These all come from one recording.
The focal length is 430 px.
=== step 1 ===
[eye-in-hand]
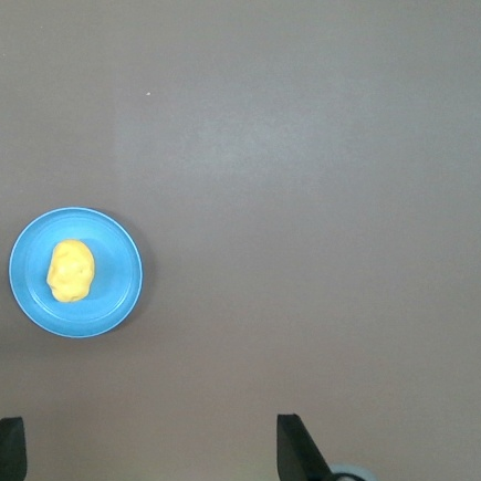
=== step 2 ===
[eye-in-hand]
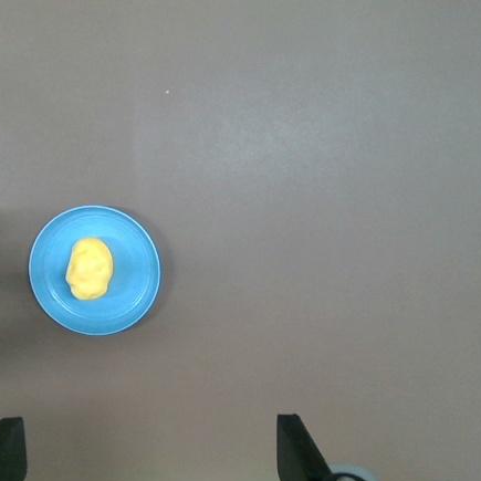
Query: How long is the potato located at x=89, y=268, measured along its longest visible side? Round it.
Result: 9 centimeters or so.
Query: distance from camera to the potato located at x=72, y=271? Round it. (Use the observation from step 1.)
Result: Somewhere near 60 centimeters.
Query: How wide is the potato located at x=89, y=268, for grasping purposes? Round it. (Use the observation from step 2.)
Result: Approximately 6 centimeters.
